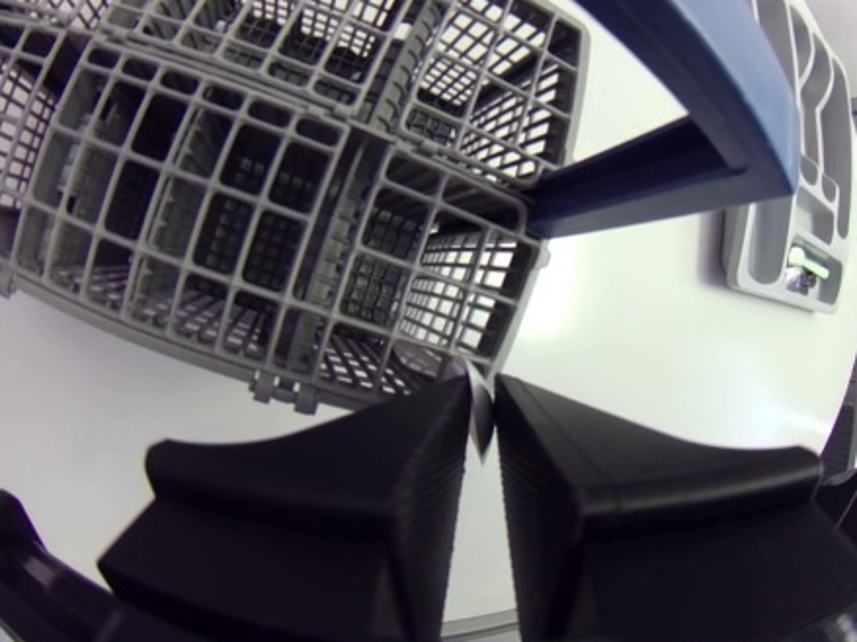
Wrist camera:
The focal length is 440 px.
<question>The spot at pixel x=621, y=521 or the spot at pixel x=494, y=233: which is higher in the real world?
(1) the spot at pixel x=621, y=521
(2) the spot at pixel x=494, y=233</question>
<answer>1</answer>
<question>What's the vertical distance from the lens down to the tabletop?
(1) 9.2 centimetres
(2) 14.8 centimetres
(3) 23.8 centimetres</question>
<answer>3</answer>
